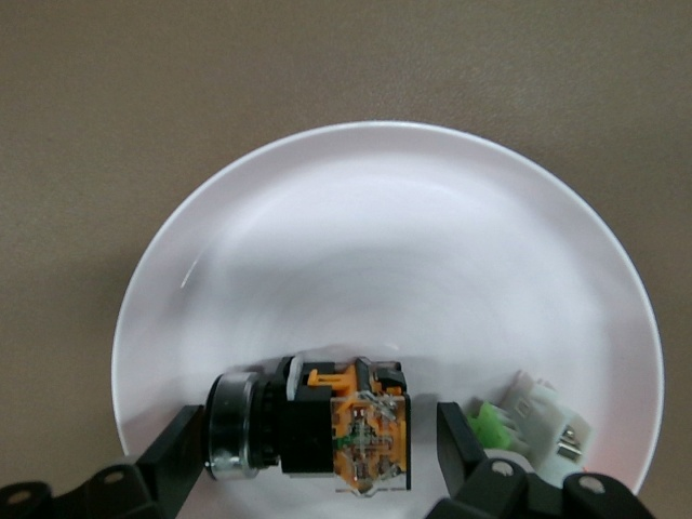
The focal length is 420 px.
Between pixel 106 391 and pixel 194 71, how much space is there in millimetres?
129

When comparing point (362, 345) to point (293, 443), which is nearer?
point (293, 443)

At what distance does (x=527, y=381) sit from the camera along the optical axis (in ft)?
0.49

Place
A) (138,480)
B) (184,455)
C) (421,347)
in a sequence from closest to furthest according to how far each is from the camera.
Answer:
(138,480) → (184,455) → (421,347)

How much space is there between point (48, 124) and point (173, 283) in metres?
0.08

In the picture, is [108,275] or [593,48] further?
[108,275]

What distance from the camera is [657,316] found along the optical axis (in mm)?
153

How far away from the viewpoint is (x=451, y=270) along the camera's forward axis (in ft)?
0.48

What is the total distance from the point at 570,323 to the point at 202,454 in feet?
0.43

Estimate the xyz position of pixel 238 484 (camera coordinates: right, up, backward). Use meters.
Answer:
(-0.043, -0.088, -0.163)

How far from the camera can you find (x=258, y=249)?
5.87 inches

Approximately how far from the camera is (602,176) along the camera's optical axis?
14.6 cm

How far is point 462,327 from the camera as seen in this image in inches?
5.92

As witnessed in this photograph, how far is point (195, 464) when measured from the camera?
0.459 ft

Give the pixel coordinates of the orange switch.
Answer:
[315,427]

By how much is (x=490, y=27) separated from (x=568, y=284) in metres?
0.09

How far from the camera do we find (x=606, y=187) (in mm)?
146

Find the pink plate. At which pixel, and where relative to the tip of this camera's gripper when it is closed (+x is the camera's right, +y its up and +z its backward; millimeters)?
(388, 237), offset (25, 68, 18)

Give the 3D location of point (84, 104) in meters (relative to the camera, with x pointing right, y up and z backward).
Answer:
(-0.095, 0.057, -0.150)
